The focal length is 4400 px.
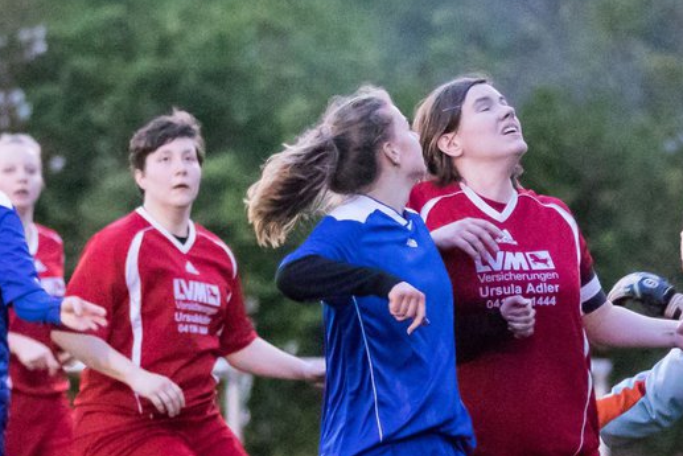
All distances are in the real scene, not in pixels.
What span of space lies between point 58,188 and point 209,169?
2212 millimetres

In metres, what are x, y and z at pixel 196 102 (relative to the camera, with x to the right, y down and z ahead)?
(-1.26, -1.09, 38.22)

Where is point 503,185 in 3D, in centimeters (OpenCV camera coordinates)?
(44, -12, 1202)

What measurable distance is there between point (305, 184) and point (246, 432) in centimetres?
2506

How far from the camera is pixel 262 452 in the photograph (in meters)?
37.1

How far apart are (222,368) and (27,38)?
556 cm

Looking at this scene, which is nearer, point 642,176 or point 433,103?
point 433,103

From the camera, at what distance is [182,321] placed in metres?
14.9

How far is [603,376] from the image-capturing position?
33.8 m

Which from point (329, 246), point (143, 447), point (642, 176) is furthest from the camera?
point (642, 176)

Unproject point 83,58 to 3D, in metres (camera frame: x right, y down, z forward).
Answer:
(-2.22, -1.46, 38.00)

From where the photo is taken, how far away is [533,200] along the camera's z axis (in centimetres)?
1207

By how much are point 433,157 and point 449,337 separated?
113cm

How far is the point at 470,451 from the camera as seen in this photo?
1162cm

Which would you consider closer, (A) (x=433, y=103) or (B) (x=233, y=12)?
(A) (x=433, y=103)

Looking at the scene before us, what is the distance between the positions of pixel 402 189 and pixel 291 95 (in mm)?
27412

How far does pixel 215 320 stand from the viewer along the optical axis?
15108 millimetres

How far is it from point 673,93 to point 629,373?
3984mm

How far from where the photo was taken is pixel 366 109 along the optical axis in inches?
460

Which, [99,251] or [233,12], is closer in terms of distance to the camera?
[99,251]

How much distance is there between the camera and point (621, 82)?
4427cm

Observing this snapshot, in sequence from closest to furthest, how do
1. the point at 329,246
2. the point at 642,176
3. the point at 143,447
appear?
the point at 329,246 < the point at 143,447 < the point at 642,176

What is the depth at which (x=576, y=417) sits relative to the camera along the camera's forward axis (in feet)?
38.5
